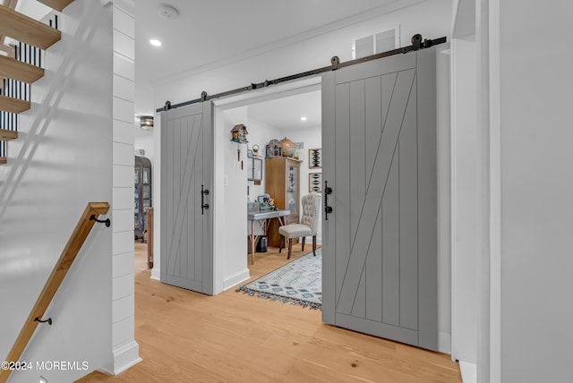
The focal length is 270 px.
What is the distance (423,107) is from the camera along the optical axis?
74.3 inches

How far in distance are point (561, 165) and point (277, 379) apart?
1735 millimetres

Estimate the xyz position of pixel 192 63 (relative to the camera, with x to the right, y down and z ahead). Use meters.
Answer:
(-1.05, -1.43, 3.02)

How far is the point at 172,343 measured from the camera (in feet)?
6.50

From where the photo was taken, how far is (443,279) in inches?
72.7

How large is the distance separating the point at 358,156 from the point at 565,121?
70.8 inches

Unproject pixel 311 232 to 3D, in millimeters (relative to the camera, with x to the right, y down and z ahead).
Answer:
(426, 706, 4688)

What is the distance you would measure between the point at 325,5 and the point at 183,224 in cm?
254

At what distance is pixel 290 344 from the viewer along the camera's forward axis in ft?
6.45

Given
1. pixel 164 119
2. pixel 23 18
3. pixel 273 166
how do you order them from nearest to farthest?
pixel 23 18, pixel 164 119, pixel 273 166

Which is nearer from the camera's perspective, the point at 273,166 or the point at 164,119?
the point at 164,119

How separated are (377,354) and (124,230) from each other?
6.10 ft

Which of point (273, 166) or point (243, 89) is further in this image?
point (273, 166)

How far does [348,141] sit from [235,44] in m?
1.53

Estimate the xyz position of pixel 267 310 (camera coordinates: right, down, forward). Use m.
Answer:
(-0.18, 1.11, 2.51)

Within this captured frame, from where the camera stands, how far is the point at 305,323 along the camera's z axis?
2271 millimetres

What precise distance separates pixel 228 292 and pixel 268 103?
9.84 feet

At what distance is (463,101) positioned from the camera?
1.67 metres

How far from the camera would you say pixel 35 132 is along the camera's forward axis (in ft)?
6.64

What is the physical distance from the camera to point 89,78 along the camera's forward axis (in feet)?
5.77

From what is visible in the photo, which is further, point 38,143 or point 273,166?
point 273,166

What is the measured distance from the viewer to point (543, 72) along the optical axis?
38 centimetres

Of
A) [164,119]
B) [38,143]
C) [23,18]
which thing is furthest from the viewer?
[164,119]
